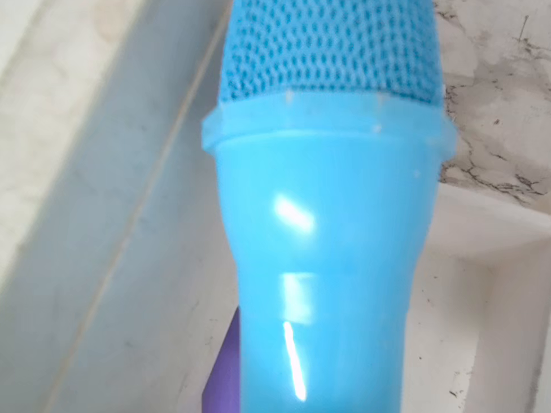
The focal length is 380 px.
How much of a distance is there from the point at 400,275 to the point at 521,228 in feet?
0.340

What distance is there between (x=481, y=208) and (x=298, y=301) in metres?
0.108

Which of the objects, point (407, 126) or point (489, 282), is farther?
point (489, 282)

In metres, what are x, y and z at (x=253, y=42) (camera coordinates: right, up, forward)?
(-0.004, 0.027, 0.073)

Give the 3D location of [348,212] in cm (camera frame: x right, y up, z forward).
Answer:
(1.3, -0.1, 6.4)

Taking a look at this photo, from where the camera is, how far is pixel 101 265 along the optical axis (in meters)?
0.073

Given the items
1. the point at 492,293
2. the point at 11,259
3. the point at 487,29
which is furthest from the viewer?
the point at 487,29

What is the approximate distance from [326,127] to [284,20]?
0.021 m

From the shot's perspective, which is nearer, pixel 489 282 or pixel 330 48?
pixel 330 48

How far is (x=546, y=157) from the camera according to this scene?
0.289 metres

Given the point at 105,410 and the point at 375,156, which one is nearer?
the point at 375,156

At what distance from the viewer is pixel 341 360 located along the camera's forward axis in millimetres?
66

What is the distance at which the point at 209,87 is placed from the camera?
9.0 centimetres

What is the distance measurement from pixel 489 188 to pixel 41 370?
1.017ft

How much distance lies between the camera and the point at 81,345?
0.074 m

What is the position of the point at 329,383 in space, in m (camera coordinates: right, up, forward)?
(0.010, -0.030, 0.065)

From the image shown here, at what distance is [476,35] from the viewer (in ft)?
1.110

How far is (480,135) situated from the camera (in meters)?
0.307

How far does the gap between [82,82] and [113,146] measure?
1.0 centimetres

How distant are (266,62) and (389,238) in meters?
0.036

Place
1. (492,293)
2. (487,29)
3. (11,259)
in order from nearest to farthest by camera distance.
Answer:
(11,259) < (492,293) < (487,29)

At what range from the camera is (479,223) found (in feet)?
0.500

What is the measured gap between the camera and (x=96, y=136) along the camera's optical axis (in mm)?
67
